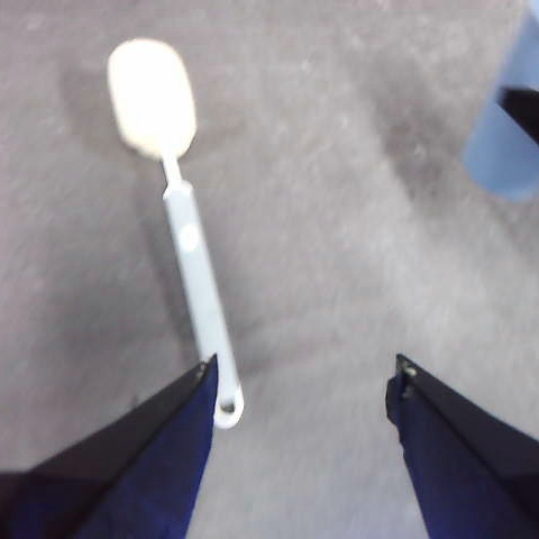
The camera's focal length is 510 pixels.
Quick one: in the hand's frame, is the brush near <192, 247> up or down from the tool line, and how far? 3.2 cm down
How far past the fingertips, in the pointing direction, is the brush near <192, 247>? 20.6 cm
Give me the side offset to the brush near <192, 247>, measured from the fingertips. 7.5 cm to the left
